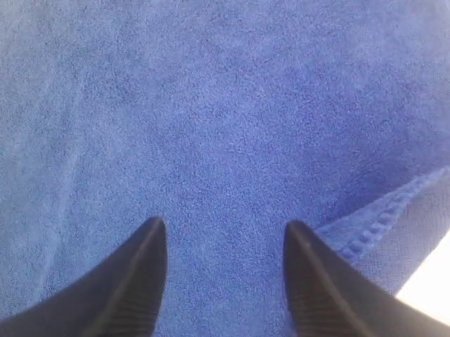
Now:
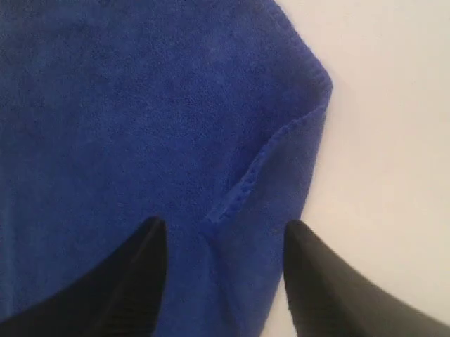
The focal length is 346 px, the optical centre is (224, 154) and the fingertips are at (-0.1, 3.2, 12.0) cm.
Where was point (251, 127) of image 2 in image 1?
[385, 151]
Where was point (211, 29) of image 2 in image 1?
[367, 20]
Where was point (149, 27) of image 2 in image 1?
[288, 0]
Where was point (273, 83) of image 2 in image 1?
[431, 106]
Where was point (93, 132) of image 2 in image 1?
[188, 104]
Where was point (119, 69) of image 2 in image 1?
[238, 41]
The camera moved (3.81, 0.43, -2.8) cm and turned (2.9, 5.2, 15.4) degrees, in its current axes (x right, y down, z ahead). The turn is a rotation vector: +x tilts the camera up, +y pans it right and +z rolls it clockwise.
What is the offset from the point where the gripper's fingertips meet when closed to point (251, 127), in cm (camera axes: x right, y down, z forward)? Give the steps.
Match in image 1: (385, 151)
Lens distortion: small
Corrected for the turn = (385, 151) rotated by (-2.9, -5.2, -15.4) degrees = (344, 131)
Disparity in x = 344 - 251 = 93 px
Pixels from centre = 344 - 224 = 120 px
Depth = (focal length * move right - pixels from centre * move ahead) / disparity = (346 * 3.81 - 120 * (-2.8)) / 93 = (1318.26 - (-336)) / 93 = 1654.26 / 93 = 17.8 cm
Right of the camera = (x - centre x) * depth / focal length = (251 - 224) * 17.8 / 346 = 1.4 cm
Down from the camera = (y - centre y) * depth / focal length = (127 - 154) * 17.8 / 346 = -1.4 cm
From the fingertips = (right, down, depth) - fingertips = (1.4, -1.4, 17.8) - (-0.1, 3.2, 12.0) = (1.5, -4.6, 5.8) cm
Would closing now pinch that exact spot? no
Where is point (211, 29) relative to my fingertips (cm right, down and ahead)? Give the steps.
Match in image 1: (367, 20)
Lens distortion: small
Corrected for the turn = (367, 20) rotated by (-2.9, -5.2, -15.4) degrees = (293, 16)
Disparity in x = 293 - 211 = 82 px
Pixels from centre = 293 - 224 = 69 px
Depth = (focal length * move right - pixels from centre * move ahead) / disparity = (346 * 3.81 - 69 * (-2.8)) / 82 = (1318.26 - (-193.2)) / 82 = 1511.46 / 82 = 18.4 cm
Right of the camera = (x - centre x) * depth / focal length = (211 - 224) * 18.4 / 346 = -0.7 cm
Down from the camera = (y - centre y) * depth / focal length = (29 - 154) * 18.4 / 346 = -6.6 cm
From the fingertips = (right, down, depth) - fingertips = (-0.7, -6.6, 18.4) - (-0.1, 3.2, 12.0) = (-0.6, -9.8, 6.4) cm
Would closing now pinch that exact spot? no
